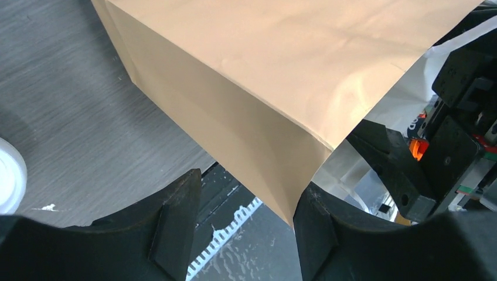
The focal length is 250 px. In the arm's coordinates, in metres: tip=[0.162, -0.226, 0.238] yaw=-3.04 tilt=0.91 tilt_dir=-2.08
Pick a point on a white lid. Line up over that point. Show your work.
White lid: at (13, 166)
Spot straight below the gripper: (244, 172)
Error right in the image ~ -0.123 m
Error up in the image ~ -0.017 m (as if seen from straight overhead; perspective puts the point's pixel above the landing spot)
Image right, in the arm's axes = (cos(yaw), sin(yaw)) = (cos(-3.04), sin(-3.04)) = (-0.995, -0.101)
Image up, in the arm's axes = (-sin(yaw), cos(yaw)) = (0.101, -0.995)
Move = error right * image right + error up * image up = -0.123 * (-0.995, -0.101) + (-0.017) * (0.101, -0.995) = (0.121, 0.029) m
Target = tip + move = (0.162, -0.226) + (0.121, 0.029) = (0.283, -0.197) m
Distance to move = sqrt(0.121**2 + 0.029**2) = 0.124 m
Lined up already (within 0.02 m)? 0.124 >= 0.02, so no
